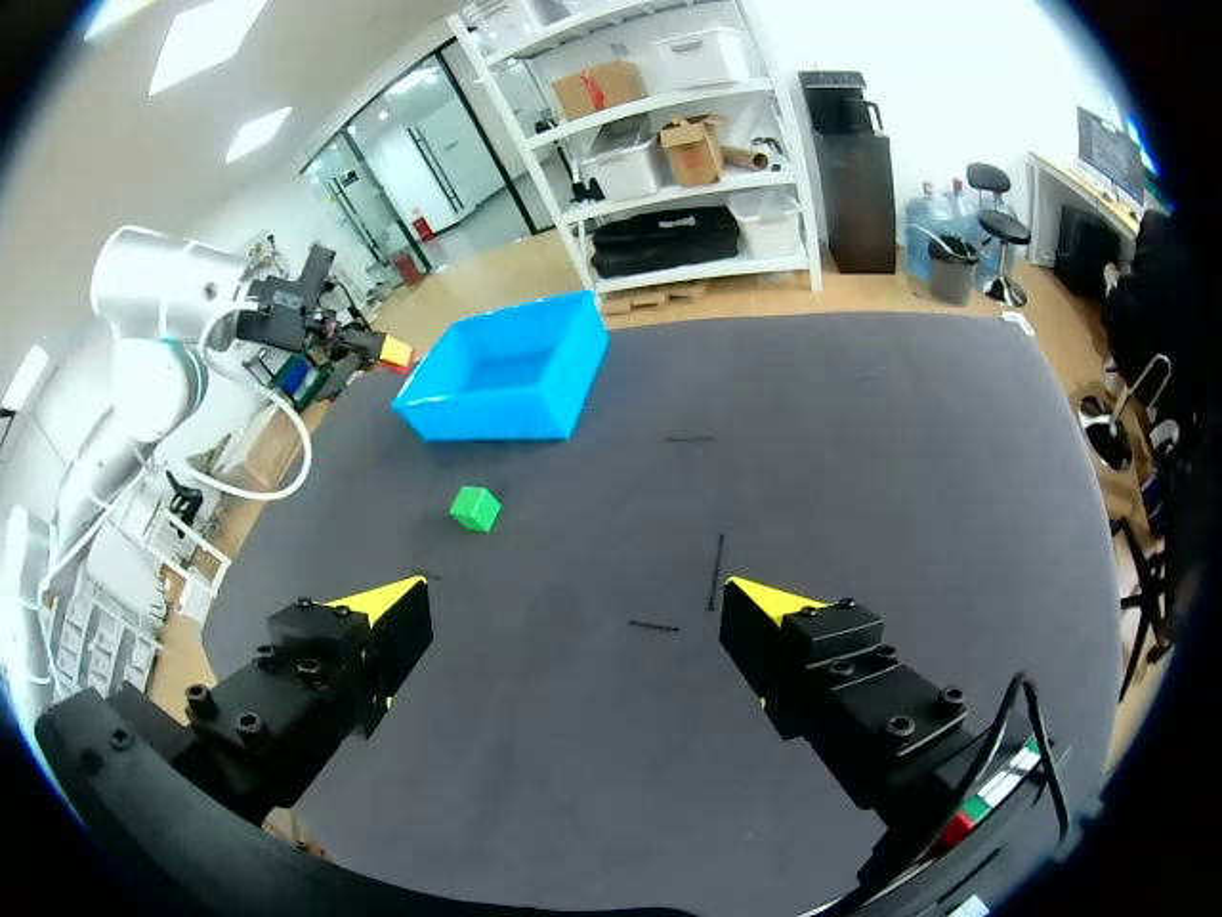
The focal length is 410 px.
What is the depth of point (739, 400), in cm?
35.3
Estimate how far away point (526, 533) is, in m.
0.347
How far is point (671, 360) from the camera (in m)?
0.426
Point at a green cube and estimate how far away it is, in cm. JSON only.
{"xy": [474, 509], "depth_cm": 34.9}
